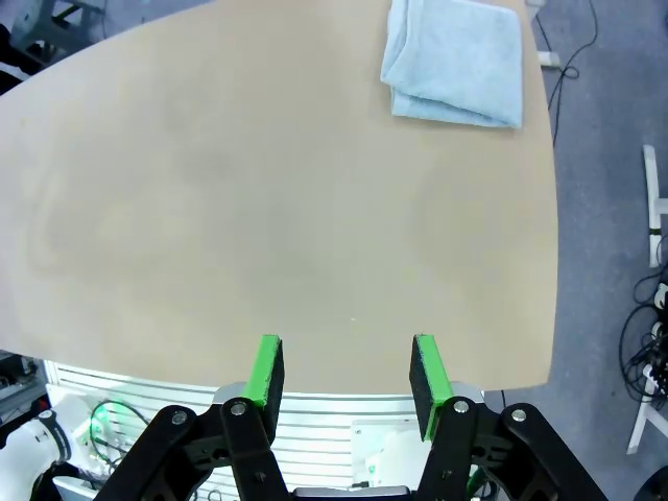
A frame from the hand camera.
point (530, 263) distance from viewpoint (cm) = 44.4
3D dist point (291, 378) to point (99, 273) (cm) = 36.3
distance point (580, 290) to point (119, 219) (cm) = 148.9
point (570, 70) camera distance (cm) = 116.2
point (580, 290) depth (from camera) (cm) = 124.8
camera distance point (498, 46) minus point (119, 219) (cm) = -13.0
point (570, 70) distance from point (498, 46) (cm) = 115.1
